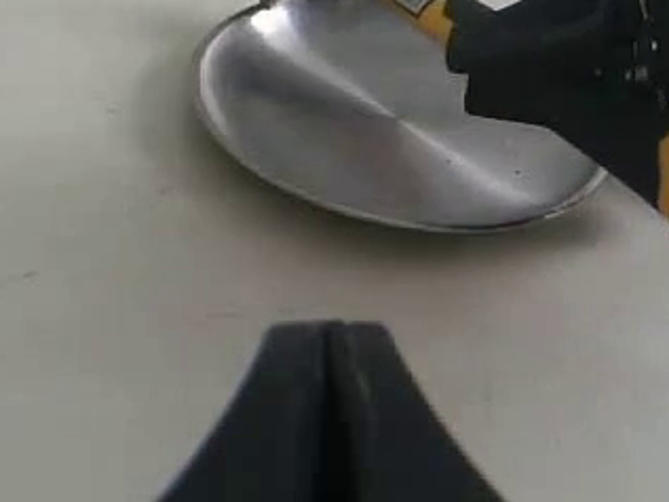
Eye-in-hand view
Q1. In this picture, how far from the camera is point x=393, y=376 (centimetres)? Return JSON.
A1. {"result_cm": 10}

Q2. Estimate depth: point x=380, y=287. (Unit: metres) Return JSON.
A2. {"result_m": 0.41}

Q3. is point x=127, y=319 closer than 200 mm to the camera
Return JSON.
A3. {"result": false}

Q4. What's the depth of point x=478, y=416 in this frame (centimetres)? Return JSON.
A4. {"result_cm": 36}

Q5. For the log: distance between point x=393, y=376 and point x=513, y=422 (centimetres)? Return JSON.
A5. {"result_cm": 27}

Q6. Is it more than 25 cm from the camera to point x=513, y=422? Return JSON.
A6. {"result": true}

